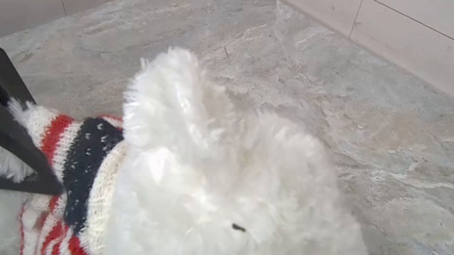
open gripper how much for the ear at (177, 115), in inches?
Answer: I'd estimate 1.7 inches.
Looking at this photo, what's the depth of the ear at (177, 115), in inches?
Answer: About 5.0 inches.
